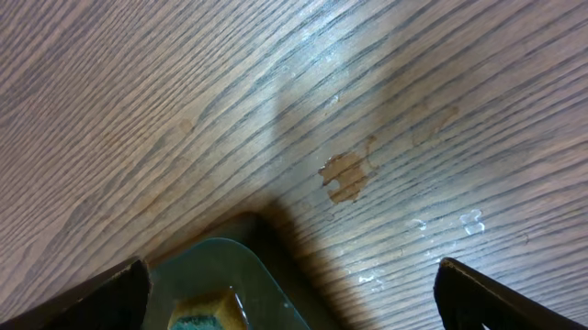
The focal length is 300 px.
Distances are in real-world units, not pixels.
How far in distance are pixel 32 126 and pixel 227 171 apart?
0.517ft

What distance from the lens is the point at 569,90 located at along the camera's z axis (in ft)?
0.469

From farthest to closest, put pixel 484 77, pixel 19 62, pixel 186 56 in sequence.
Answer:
pixel 19 62 > pixel 186 56 > pixel 484 77

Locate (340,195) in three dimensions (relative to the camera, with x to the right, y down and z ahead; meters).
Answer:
(0.031, 0.020, 0.187)

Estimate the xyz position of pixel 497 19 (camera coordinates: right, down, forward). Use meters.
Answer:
(0.098, -0.069, 0.140)

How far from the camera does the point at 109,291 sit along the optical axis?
75 millimetres

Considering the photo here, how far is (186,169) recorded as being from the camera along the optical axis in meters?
0.205

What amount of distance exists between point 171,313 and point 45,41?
22.3 centimetres

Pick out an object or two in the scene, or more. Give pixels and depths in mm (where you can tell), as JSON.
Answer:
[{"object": "clear bowl", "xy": [230, 266]}, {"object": "sponge", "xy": [204, 311], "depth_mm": 215}]

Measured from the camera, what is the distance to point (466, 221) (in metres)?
0.175

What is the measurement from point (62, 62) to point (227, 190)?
0.140 meters

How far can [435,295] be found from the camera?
0.096 metres

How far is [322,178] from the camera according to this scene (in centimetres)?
18.6

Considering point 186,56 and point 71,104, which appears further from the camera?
point 71,104

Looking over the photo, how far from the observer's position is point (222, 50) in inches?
6.81

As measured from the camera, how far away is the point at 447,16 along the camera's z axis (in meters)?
0.144

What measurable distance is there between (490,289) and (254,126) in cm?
14.4

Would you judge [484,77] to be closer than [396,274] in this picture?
Yes
